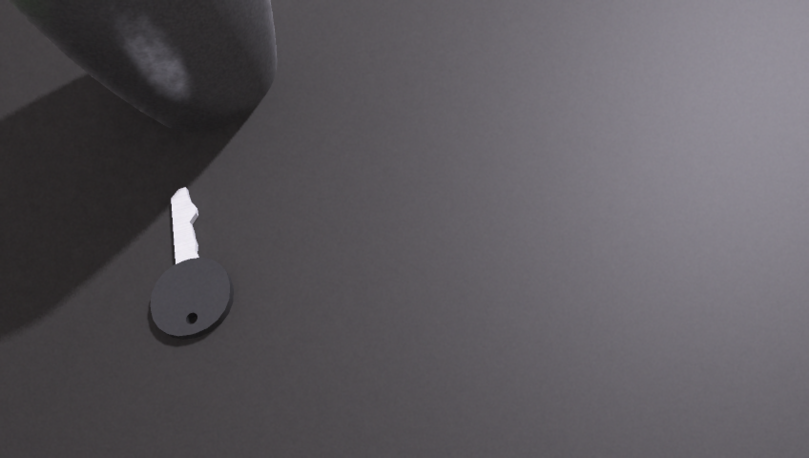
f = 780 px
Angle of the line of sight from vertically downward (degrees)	30
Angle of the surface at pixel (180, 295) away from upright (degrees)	90
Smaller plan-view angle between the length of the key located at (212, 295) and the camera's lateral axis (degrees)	69
